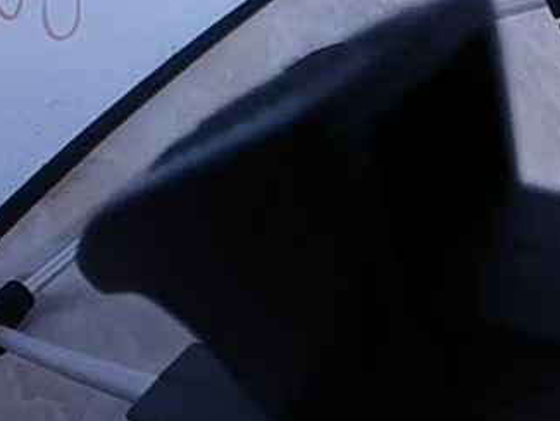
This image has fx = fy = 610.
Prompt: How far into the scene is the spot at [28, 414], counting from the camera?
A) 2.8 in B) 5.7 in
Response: B

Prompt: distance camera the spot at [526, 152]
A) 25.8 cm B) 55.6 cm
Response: A

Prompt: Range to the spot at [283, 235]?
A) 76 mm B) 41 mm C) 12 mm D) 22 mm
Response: B

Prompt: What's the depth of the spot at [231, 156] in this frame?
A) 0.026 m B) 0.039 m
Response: B

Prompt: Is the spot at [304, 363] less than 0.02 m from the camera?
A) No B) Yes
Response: A

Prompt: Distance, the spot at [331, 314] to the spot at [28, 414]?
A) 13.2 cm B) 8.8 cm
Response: A

